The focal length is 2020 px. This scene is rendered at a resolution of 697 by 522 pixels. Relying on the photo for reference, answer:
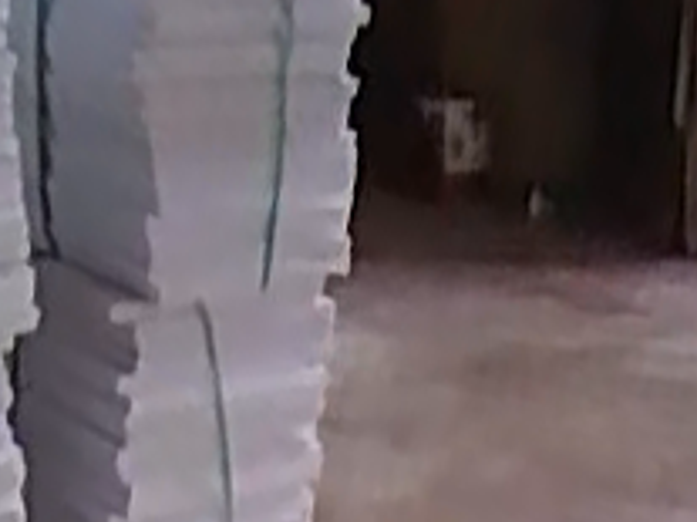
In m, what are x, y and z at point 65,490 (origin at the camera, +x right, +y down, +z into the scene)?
(-0.196, 0.159, 1.390)

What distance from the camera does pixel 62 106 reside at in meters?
1.403

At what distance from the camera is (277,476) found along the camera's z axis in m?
1.390

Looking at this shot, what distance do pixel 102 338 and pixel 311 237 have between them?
161 mm

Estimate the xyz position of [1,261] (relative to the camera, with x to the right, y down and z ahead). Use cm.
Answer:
(-21.3, -0.1, 123.2)

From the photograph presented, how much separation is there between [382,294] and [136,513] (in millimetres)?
1014

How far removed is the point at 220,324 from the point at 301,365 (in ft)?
0.202

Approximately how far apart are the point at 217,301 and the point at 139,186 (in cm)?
9.3

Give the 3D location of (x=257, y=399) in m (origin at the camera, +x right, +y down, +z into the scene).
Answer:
(-0.062, 0.094, 1.378)

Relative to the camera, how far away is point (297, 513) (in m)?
1.408

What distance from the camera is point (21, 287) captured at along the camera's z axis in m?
1.255

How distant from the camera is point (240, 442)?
139.2cm

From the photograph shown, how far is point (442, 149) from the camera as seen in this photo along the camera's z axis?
2.777m

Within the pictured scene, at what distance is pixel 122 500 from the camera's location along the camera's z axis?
4.369ft

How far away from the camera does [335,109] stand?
4.409 ft

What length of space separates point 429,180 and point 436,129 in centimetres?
10.0

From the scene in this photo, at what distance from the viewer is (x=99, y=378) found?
4.471 ft

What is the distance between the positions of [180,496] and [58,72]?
30.8 cm
